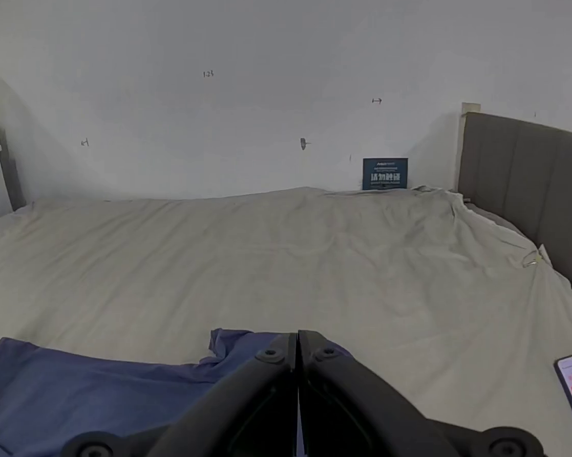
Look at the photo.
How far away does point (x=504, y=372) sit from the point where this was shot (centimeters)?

29.4 centimeters

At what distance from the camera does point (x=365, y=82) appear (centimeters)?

91.4 centimeters

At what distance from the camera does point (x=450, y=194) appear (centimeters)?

85.6 centimeters

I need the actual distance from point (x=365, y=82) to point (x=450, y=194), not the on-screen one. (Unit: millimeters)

492 millimeters

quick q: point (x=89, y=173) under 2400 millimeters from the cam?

yes

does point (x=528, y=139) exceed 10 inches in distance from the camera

yes

